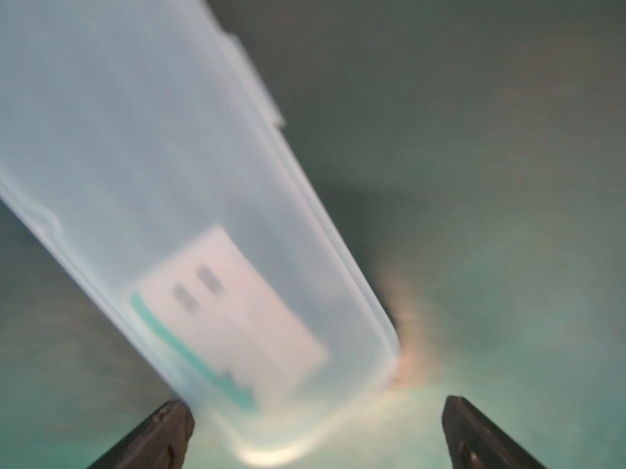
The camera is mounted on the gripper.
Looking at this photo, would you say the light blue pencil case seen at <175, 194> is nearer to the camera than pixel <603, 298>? Yes.
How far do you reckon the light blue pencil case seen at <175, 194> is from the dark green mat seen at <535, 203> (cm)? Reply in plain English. The light blue pencil case seen at <175, 194> and the dark green mat seen at <535, 203> sit about 14.7 cm from each other.
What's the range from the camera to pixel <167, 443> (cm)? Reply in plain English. The z-distance from the camera to pixel <167, 443> is 7.3 cm.
